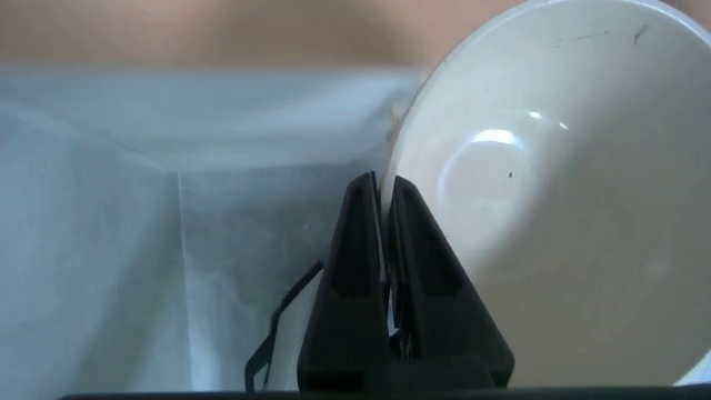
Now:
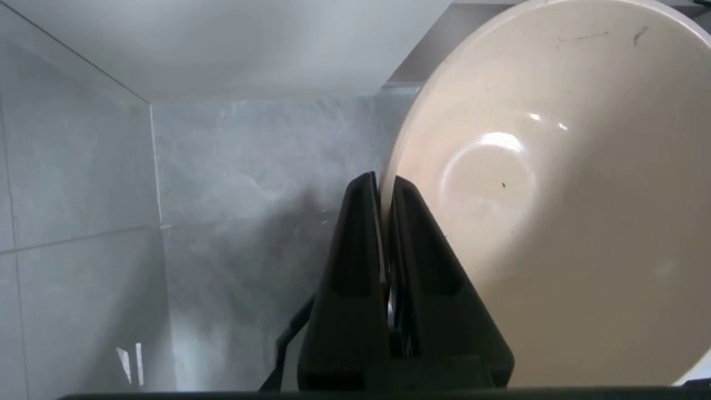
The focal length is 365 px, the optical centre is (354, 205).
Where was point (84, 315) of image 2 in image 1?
[137, 316]
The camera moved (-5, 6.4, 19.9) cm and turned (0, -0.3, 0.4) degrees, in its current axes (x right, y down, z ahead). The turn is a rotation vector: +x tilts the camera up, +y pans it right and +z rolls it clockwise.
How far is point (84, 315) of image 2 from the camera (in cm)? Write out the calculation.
Match in image 1: (137, 316)
Lens distortion: small
Corrected for the turn = (137, 316) rotated by (0, 0.3, -0.4) degrees = (140, 317)
Parallax in x = 140 - 84 = 56 px
Pixels from centre = 140 - 354 = -214 px
Depth = (focal length · move right - pixels from centre · move ahead) / parallax = (365 · (-5) - (-214) · 19.9) / 56 = (-1825 - (-4258.6)) / 56 = 2433.6 / 56 = 43.5 cm
